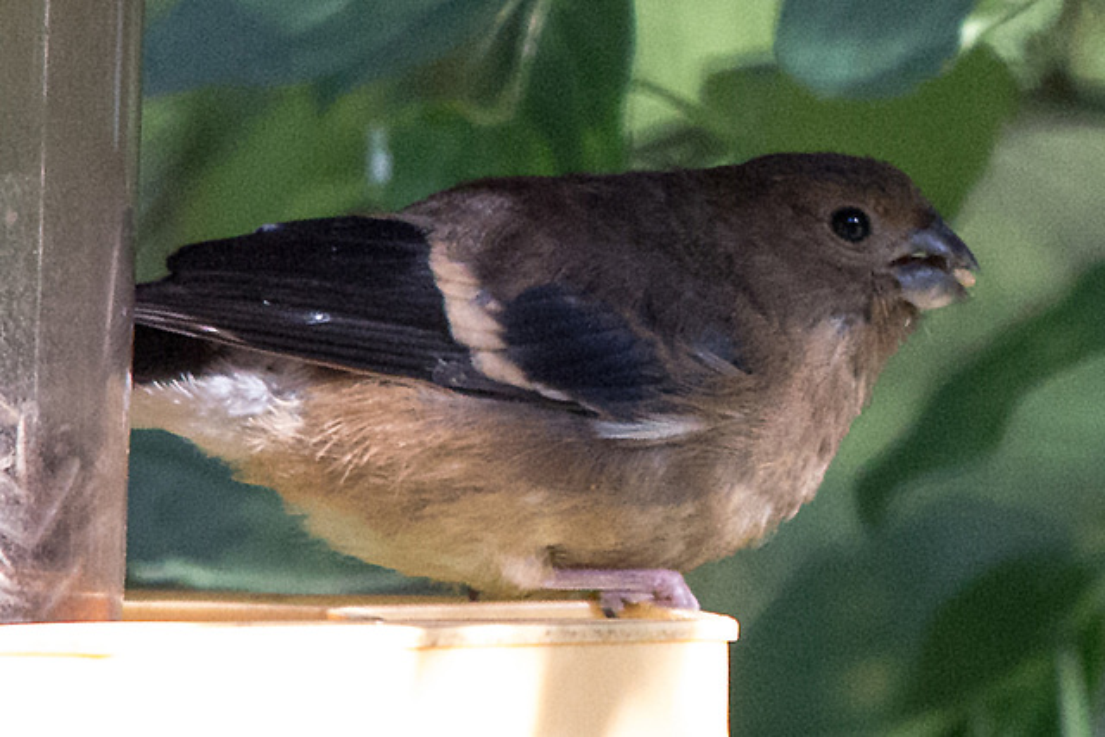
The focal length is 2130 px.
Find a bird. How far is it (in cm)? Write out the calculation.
Position in the image: (553, 361)
Edge pixels: (132, 416), (967, 292)
Size in the image = √((967 − 132)² + (416 − 292)²) = 844 px
True size ≈ 11.7 cm
Distance = focal length × true size ÷ size in the image = 2130 × 11.7 ÷ 844 = 29.5 cm
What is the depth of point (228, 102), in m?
0.36
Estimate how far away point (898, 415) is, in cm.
36.2
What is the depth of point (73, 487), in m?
0.25
